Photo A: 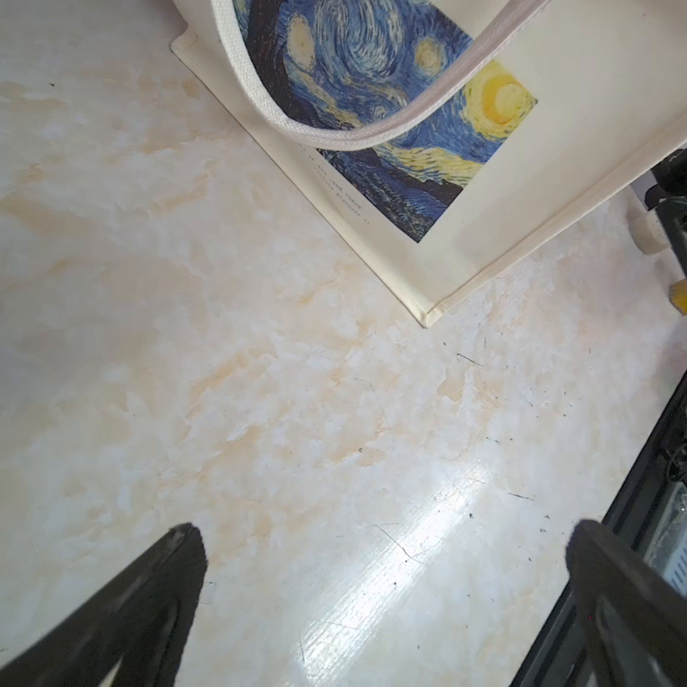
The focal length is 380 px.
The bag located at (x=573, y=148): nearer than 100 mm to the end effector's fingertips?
no
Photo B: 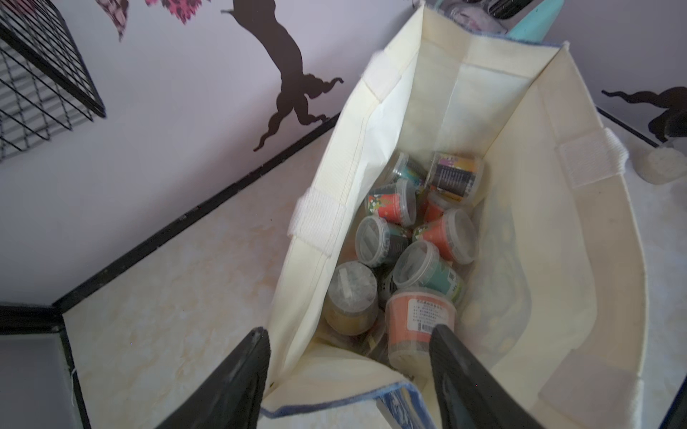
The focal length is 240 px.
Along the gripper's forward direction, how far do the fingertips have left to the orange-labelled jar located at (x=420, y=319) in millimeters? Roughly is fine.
Looks like 114 mm.
